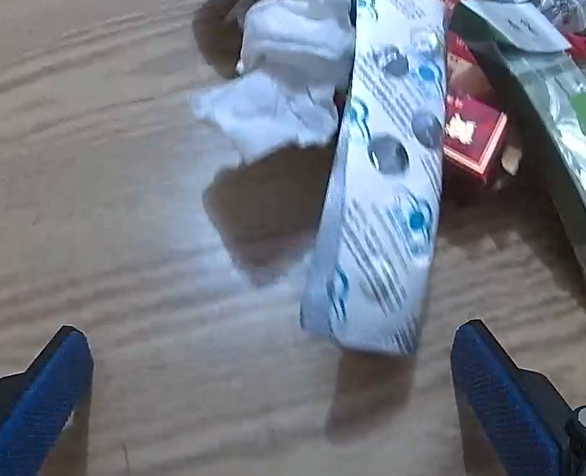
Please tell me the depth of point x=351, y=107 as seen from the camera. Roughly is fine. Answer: Approx. 11 cm
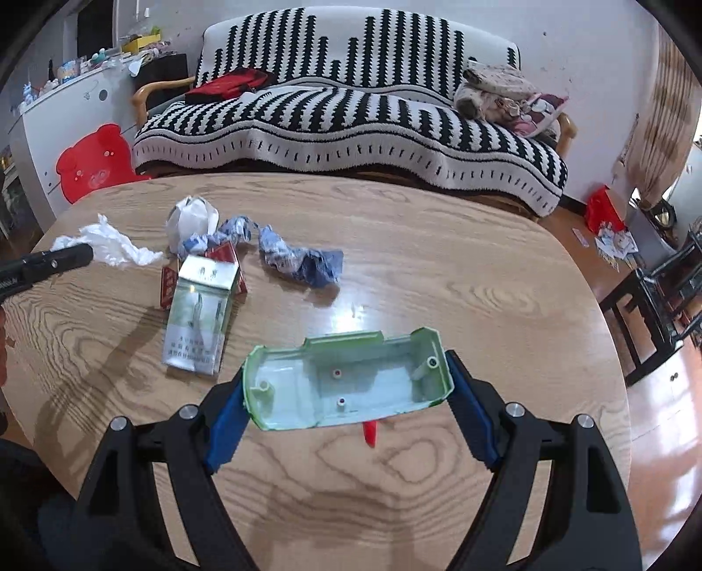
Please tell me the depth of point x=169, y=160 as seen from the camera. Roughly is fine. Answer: Approx. 74 cm
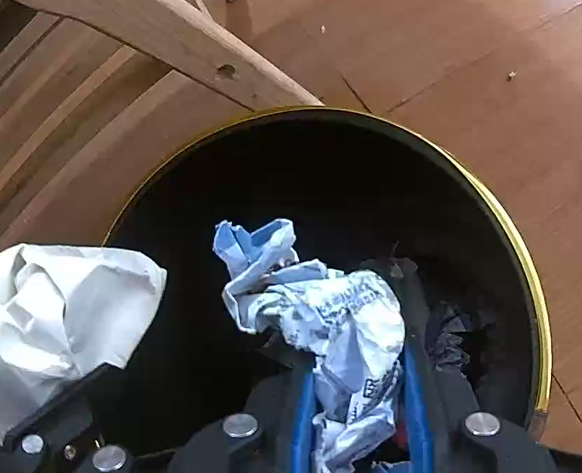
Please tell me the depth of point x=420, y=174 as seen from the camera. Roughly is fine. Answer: Approx. 21 cm
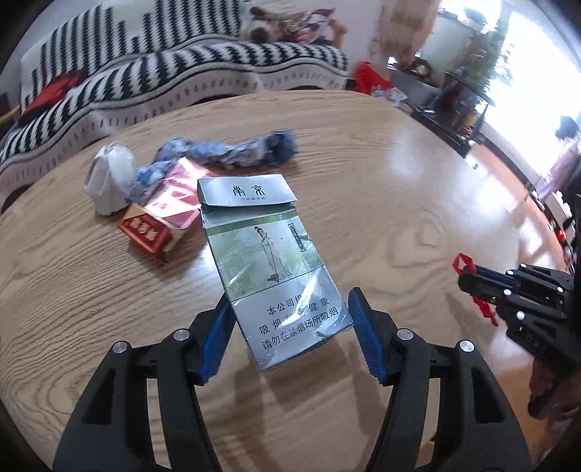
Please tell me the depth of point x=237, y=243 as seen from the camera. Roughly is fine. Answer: Approx. 11 cm
